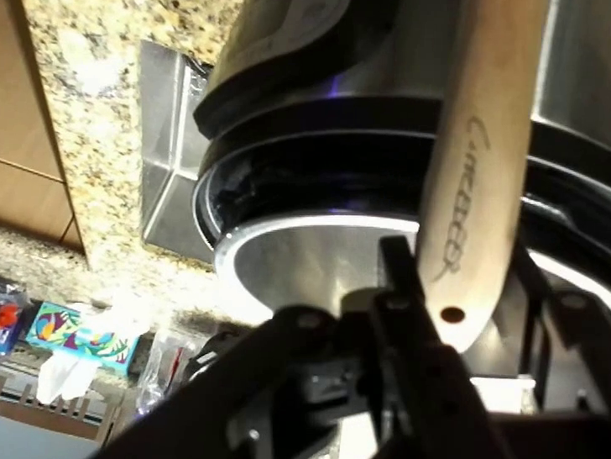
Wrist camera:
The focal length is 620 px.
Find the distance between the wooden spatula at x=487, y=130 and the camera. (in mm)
142 mm
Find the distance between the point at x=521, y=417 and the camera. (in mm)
95 mm
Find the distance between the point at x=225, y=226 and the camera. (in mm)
277 mm
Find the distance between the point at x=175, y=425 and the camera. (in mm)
93 mm
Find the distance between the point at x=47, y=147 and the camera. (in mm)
1242 mm
